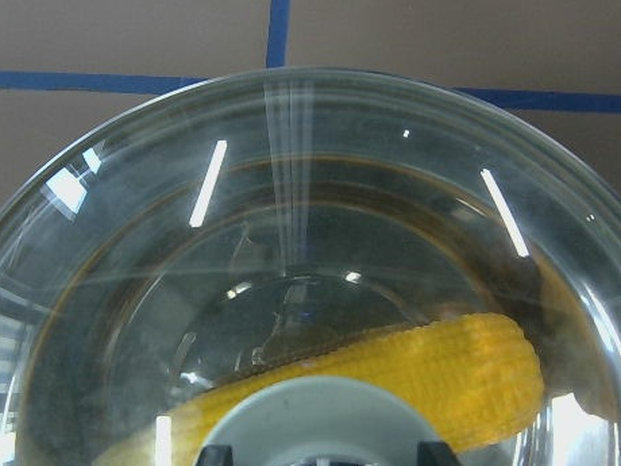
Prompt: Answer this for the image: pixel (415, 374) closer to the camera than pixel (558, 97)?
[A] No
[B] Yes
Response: [B]

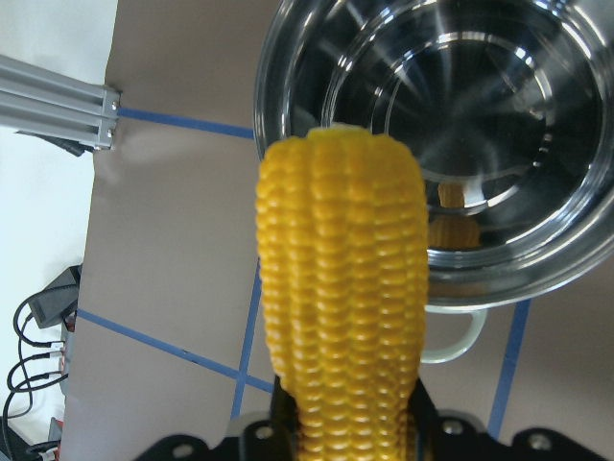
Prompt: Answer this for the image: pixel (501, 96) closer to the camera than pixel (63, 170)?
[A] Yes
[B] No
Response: [A]

